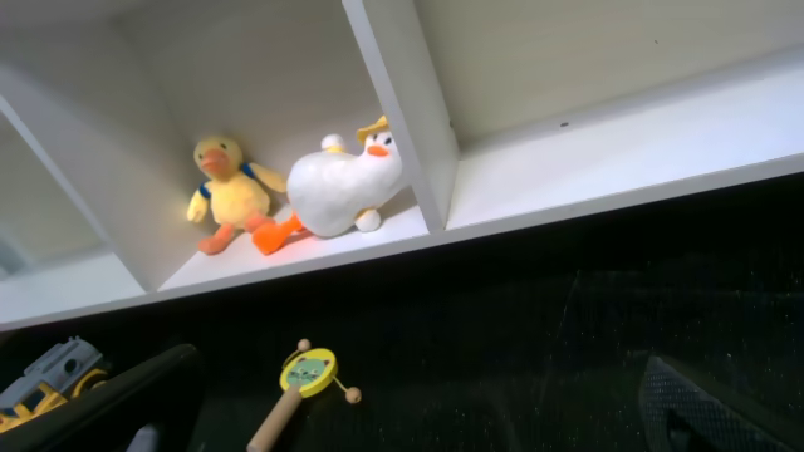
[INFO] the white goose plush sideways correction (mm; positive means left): +53
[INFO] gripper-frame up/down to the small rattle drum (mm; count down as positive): +202
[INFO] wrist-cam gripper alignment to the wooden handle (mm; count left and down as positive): [+95, +203]
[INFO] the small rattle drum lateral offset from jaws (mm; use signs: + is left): +82
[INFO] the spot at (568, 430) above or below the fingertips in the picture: below
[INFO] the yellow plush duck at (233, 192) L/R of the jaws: left
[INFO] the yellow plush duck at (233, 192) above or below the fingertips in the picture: above
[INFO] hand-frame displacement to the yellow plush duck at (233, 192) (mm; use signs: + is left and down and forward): [+194, +108, +348]
